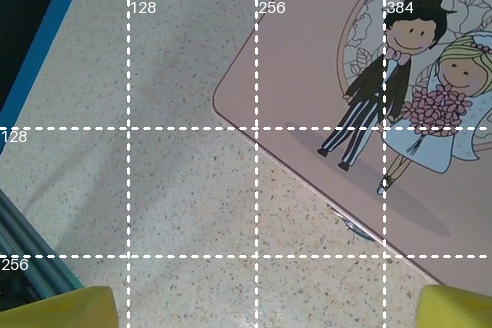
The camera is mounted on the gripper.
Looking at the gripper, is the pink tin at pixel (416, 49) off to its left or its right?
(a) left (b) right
(b)
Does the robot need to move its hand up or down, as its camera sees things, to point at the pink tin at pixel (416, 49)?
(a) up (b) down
(a)
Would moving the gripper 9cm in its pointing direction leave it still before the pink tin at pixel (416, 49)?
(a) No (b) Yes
(b)
